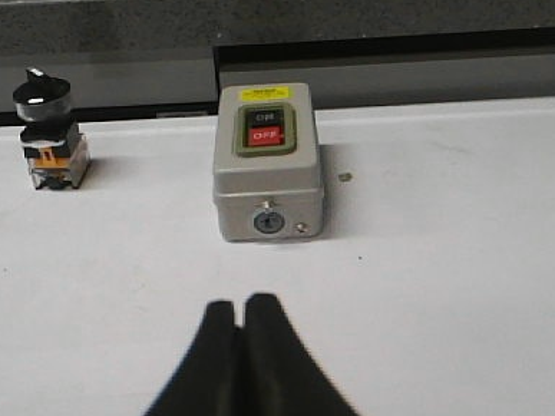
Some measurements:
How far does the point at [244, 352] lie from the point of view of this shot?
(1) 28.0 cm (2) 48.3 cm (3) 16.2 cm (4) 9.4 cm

(4)

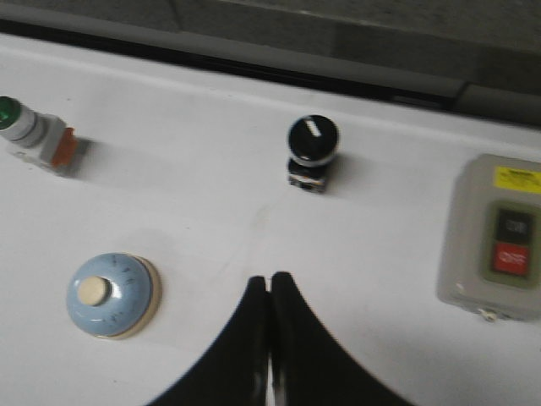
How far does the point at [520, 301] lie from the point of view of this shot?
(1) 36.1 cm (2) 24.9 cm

(2)

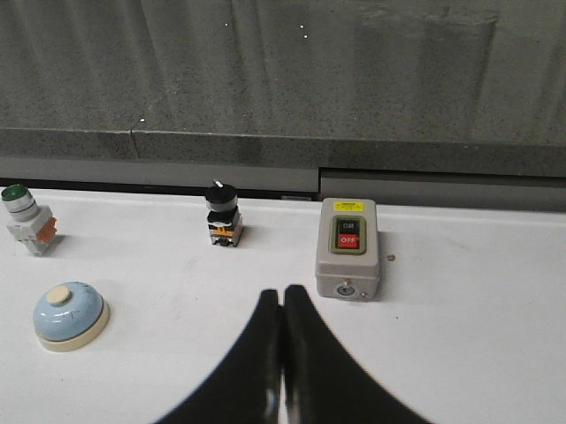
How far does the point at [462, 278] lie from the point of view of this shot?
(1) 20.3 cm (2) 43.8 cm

(2)

